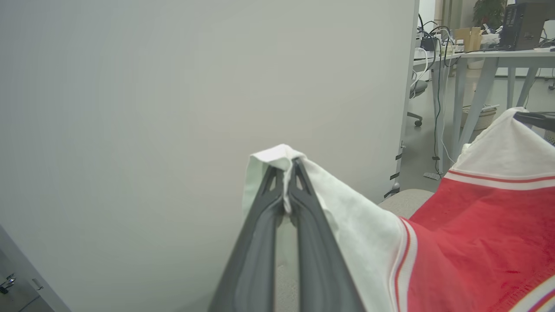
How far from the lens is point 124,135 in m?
0.441

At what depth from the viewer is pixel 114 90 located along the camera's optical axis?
41.1 centimetres

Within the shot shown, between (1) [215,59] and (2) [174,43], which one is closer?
(2) [174,43]

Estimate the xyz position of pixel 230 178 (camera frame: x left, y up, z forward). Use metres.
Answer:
(0.127, -0.081, 0.570)

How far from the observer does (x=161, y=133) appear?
470 mm

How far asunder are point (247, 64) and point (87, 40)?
30.7cm

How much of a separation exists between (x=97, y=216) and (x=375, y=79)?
853mm

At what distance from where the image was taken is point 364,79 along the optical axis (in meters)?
0.669

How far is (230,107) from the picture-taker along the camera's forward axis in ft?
1.690

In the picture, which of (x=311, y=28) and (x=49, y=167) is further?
(x=311, y=28)

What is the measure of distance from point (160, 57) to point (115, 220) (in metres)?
0.386

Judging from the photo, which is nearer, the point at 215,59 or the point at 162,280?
the point at 215,59

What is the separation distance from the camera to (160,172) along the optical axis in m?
0.493

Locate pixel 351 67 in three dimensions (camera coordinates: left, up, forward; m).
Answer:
(-0.223, 0.245, 0.632)

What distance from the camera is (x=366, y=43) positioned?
63.3 cm

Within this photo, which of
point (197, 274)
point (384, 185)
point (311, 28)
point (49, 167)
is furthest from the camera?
point (384, 185)

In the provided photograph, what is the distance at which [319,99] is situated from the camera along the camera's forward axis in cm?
61.5

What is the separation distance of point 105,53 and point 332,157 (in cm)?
63.4

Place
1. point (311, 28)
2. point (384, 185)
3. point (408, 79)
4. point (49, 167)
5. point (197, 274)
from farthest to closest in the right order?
point (384, 185)
point (408, 79)
point (197, 274)
point (311, 28)
point (49, 167)

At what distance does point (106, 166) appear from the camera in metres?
0.443

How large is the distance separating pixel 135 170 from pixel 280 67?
1.378ft

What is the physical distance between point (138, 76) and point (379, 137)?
0.757 meters

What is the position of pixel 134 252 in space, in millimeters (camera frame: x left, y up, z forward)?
(363, -264, 522)
